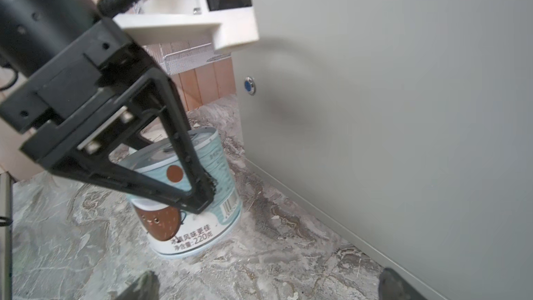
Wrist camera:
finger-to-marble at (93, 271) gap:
35.5 centimetres
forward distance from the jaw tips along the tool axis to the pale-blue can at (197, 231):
5.1 centimetres
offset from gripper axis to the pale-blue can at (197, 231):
4.2 centimetres to the left, 2.5 centimetres down
